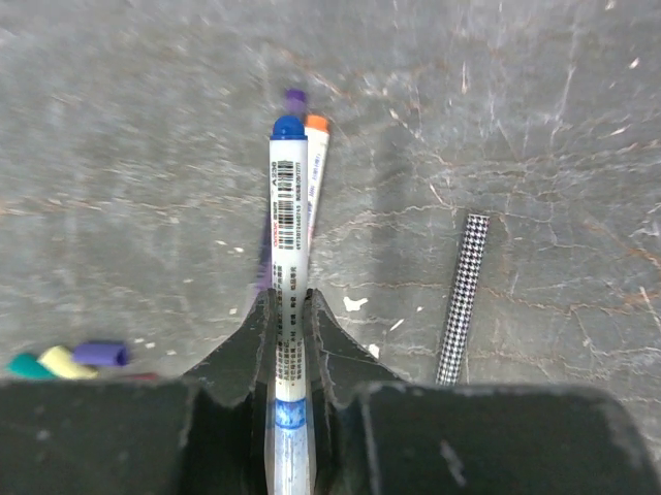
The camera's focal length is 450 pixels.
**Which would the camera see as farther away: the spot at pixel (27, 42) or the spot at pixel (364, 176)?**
The spot at pixel (27, 42) sits farther back.

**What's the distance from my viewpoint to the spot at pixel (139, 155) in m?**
The depth is 0.237 m.

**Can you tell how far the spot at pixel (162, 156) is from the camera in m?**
The spot at pixel (162, 156) sits about 0.235 m away.

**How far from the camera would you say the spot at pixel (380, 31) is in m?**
Its depth is about 0.209 m.

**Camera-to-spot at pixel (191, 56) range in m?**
Its depth is about 0.228 m.

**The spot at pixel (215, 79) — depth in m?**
Depth: 0.226 m.

